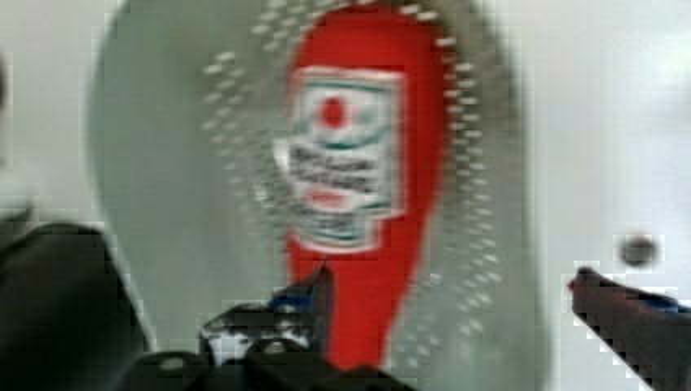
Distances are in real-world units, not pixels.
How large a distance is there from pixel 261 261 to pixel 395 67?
0.143m

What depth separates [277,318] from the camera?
0.387 feet

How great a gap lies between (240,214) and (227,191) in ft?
0.052

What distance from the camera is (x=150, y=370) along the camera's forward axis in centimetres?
9.4

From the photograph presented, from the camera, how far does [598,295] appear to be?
15.2 cm

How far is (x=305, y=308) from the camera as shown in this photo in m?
0.122

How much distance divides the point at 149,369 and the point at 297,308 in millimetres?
38

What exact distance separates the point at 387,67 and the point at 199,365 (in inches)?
7.22

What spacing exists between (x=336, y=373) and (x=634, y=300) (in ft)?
0.302

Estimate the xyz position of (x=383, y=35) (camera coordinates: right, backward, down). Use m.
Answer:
(0.015, -0.244, -0.075)

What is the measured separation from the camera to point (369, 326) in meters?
0.284

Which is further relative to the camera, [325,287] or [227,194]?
[227,194]

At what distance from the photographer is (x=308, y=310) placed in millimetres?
122

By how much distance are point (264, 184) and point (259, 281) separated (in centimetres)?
6.0

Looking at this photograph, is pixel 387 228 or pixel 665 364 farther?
pixel 387 228

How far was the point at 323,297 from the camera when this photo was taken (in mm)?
132

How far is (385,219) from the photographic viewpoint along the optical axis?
27.2 cm

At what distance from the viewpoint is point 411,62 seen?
247 millimetres

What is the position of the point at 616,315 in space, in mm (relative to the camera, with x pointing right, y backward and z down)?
(75, -143, 36)

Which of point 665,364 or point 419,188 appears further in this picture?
point 419,188

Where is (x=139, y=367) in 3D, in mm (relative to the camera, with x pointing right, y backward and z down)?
(-41, -97, 34)
